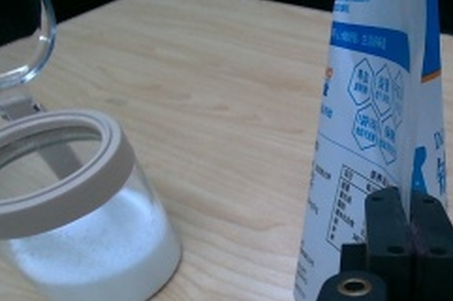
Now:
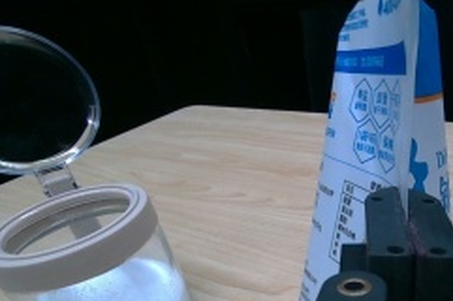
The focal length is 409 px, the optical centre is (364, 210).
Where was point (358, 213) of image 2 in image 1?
[357, 201]
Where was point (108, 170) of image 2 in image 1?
[72, 61]
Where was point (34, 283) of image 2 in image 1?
[4, 231]
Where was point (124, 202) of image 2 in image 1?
[96, 133]
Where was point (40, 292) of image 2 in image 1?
[15, 238]
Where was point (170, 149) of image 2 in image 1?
[142, 41]
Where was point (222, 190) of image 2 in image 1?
[203, 101]
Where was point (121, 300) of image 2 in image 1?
[101, 244]
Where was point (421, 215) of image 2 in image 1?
on the gripper
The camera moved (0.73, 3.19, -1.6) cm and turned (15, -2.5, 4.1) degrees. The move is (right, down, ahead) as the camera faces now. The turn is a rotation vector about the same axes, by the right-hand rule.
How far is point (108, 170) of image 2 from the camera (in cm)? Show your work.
Match in image 1: (72, 61)
Lens distortion: small
Without the rotation = (72, 61) rotated by (-15, 2.5, -4.1) degrees = (106, 195)
Disparity in y = 195 - 170 = 25 px
Pixels from centre = 195 - 210 = -15 px
Depth = (focal length * move down - pixels from centre * move ahead) / disparity = (409 * 3.19 - (-15) * (-1.6)) / 25 = (1304.71 - 24) / 25 = 1280.71 / 25 = 51.2 cm
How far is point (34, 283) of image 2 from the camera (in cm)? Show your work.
Match in image 1: (4, 231)
Lens distortion: too large to triangulate
Depth by eye ~ 18.7 cm
